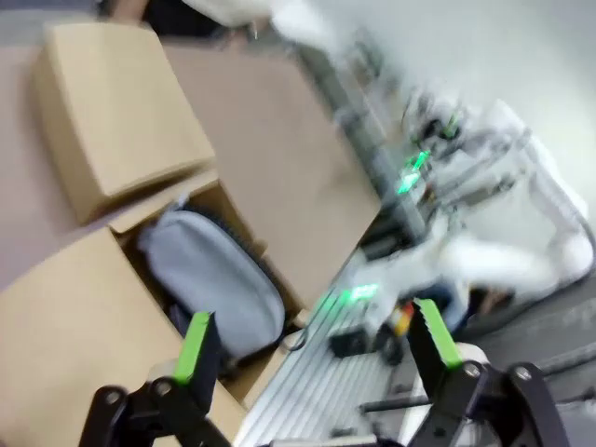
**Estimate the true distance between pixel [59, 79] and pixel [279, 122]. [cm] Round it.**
57

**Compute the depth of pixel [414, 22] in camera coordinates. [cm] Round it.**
265

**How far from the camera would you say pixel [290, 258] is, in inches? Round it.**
25

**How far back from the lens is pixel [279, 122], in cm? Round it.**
80

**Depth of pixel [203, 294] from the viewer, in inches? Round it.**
15

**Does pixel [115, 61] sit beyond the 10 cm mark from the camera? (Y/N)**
Y

